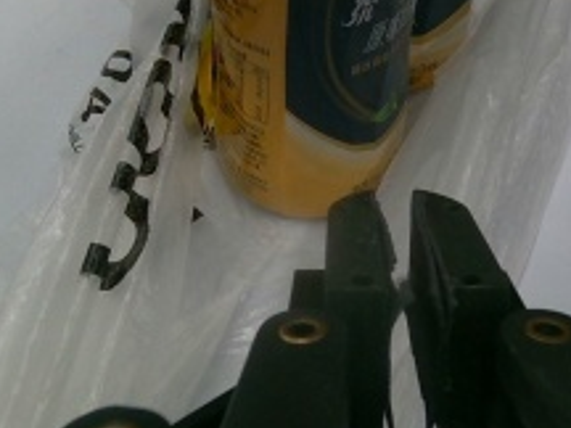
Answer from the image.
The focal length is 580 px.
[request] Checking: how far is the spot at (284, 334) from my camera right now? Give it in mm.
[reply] 70 millimetres
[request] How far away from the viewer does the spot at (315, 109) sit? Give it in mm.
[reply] 141 millimetres
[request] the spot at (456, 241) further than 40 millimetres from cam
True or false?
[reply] True
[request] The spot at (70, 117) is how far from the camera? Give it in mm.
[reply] 211 millimetres
